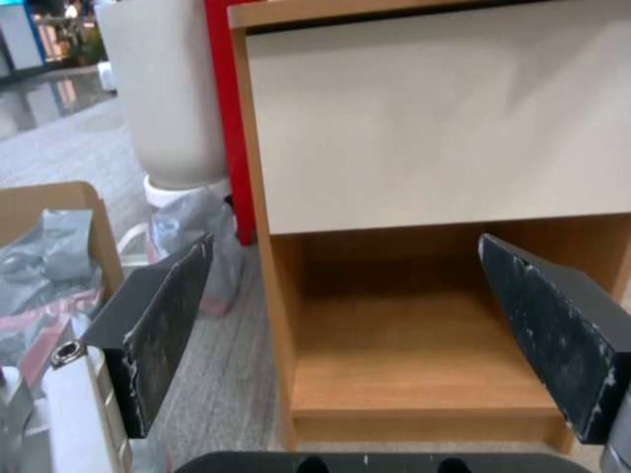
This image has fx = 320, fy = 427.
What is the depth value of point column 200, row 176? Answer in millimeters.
954 mm
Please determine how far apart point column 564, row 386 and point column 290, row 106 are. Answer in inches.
10.2 in
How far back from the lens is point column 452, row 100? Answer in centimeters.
28.4 cm
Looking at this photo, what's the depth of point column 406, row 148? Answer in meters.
0.303 m
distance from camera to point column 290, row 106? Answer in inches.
11.6 in
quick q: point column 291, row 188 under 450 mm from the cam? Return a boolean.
true
